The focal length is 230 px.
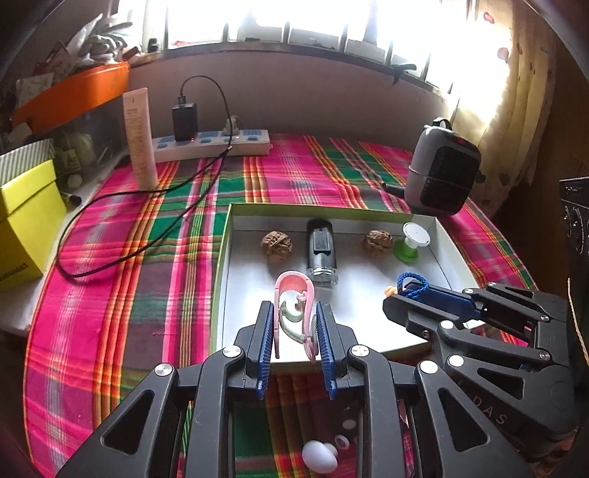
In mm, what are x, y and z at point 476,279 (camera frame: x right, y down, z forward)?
(237, 39, 224)

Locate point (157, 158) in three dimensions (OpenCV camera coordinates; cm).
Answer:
(-24.0, -16.0, 32.1)

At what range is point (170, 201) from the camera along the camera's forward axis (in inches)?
10.05

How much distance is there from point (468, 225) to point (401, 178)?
15.7 cm

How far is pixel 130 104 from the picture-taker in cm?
18.1

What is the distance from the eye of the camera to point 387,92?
1.507 ft

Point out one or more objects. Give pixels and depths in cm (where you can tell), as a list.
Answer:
- white shallow box [225, 258]
- grey heater [441, 168]: 24.8 cm
- green-and-white spool [409, 242]: 21.9 cm
- pink plastic clip [294, 287]: 12.8 cm
- black-and-clear bottle [321, 254]
- power strip [210, 145]: 33.2 cm

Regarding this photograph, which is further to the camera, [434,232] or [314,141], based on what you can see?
[314,141]

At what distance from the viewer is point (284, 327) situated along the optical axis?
116 mm

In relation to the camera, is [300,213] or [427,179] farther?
[427,179]

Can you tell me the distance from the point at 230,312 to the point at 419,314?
0.441 feet

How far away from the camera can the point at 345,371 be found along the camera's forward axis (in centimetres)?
7.2

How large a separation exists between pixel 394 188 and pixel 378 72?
0.372m

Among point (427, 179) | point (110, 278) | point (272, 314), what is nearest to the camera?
point (272, 314)

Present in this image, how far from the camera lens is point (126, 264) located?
18.2 centimetres

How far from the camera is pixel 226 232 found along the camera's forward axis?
18.5 centimetres

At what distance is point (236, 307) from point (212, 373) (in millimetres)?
108

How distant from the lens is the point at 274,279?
0.194 m
